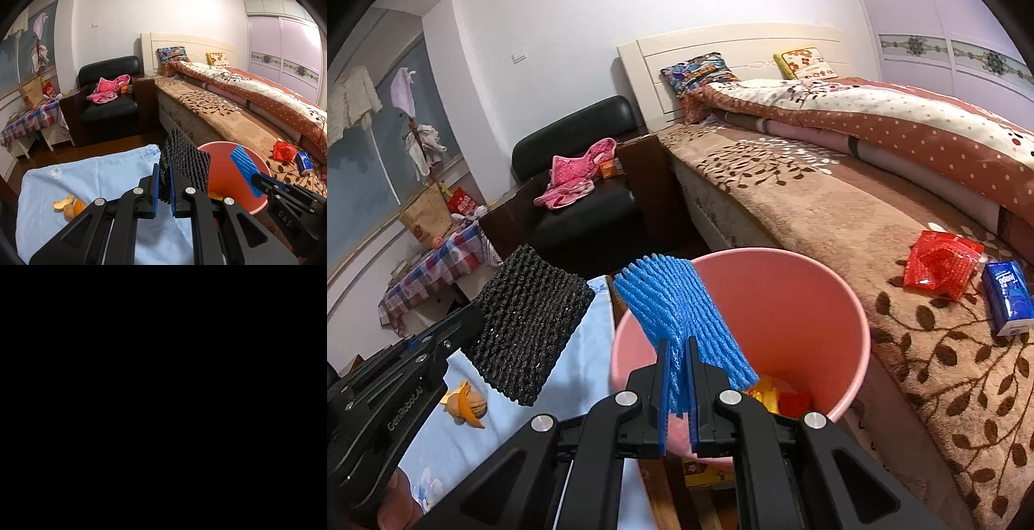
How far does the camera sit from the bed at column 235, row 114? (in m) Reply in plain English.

0.509m or so.

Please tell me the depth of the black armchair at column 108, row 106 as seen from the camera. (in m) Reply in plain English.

The camera is 1.037m from the black armchair at column 108, row 106.

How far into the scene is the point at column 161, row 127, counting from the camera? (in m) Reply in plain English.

The camera is 1.305m from the point at column 161, row 127.

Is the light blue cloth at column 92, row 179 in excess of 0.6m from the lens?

No

